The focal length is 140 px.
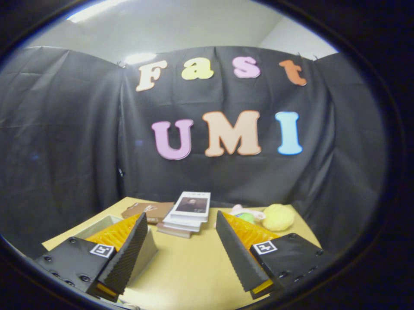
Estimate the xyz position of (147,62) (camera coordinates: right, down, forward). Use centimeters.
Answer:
(-53.4, -107.4, 103.1)

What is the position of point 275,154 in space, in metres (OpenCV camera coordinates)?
(0.464, -0.006, 0.880)

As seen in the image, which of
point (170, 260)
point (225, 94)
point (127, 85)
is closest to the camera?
point (170, 260)

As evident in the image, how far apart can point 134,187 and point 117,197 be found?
186 millimetres

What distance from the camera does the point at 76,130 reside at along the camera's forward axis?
643mm

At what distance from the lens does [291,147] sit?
85.4 cm

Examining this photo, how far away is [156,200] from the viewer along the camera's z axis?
1.060 metres

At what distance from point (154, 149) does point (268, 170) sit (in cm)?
86.4

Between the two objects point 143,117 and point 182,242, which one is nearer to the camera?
point 182,242

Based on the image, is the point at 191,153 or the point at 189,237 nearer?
the point at 189,237

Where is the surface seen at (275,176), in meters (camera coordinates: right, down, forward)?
(0.472, 0.158, 0.879)

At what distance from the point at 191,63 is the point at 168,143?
31.99 inches

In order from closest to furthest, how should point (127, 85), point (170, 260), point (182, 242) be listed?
point (170, 260) → point (182, 242) → point (127, 85)

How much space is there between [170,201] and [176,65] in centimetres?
133.7

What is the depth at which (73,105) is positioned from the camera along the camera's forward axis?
23.15 inches

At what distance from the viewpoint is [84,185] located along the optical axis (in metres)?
0.688

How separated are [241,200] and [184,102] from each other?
902mm

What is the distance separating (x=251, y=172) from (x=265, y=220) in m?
0.417

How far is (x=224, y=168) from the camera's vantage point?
0.960 m

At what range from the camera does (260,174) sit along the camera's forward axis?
0.905m

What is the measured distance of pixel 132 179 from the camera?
106.8 cm

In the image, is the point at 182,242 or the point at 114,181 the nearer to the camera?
the point at 182,242

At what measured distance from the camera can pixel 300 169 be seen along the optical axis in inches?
32.84
